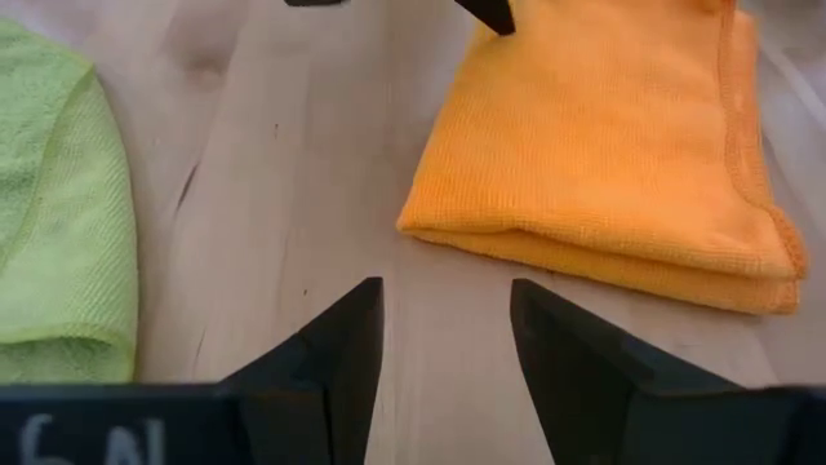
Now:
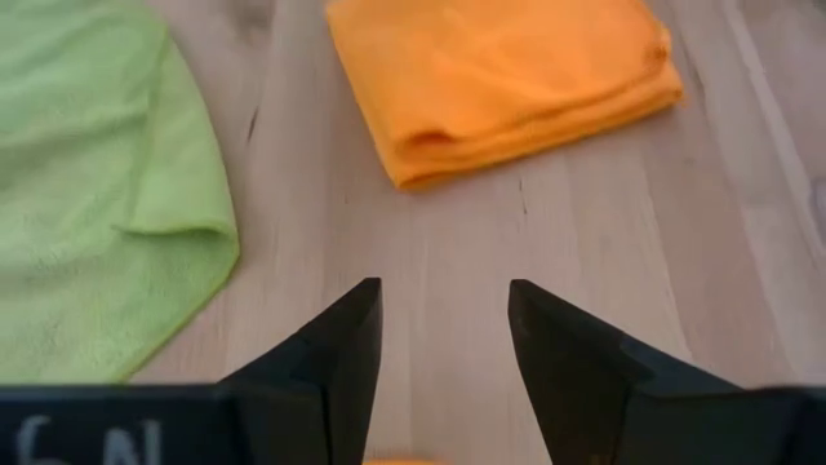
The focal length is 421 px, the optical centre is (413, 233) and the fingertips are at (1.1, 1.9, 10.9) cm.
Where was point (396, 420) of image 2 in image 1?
out of view
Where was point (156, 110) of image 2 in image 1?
[52, 164]
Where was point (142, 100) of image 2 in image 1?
[36, 151]
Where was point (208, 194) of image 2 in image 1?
[102, 288]
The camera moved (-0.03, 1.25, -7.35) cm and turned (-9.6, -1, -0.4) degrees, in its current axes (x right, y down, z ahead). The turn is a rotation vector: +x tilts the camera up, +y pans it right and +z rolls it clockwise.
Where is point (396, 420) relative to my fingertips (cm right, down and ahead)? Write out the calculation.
Same point in image 1: out of view, so can't triangulate
Depth: about 20.0 cm
Right of the camera = (x - centre x) * depth / focal length = (396 - 413) * 20.0 / 421 = -0.8 cm
Down from the camera = (y - centre y) * depth / focal length = (420 - 233) * 20.0 / 421 = 8.9 cm
From the fingertips = (right, down, depth) - fingertips = (-0.8, 8.9, 20.0) - (1.1, 1.9, 10.9) = (-1.9, 7.0, 9.1) cm
Would the fingertips close on that exact spot? no
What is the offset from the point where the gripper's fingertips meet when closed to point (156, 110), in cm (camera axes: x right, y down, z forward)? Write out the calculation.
Same point in image 1: (52, 164)
Lens distortion: small
Corrected for the turn = (52, 164) rotated by (9.6, 1, 0.4) degrees = (50, 88)
Parallax in x = 50 - 156 = -106 px
Pixels from centre = 50 - 413 = -363 px
Depth = (focal length * move right - pixels from centre * move ahead) / parallax = (421 * (-0.03) - (-363) * (-7.35)) / (-106) = (-12.63 - 2668.05) / (-106) = -2680.68 / (-106) = 25.3 cm
Right of the camera: about -15.6 cm
Down from the camera: about -7.5 cm
From the fingertips = (right, down, depth) - fingertips = (-15.6, -7.5, 25.3) - (1.1, 1.9, 10.9) = (-16.7, -9.4, 14.4) cm
Would the fingertips close on that exact spot? no
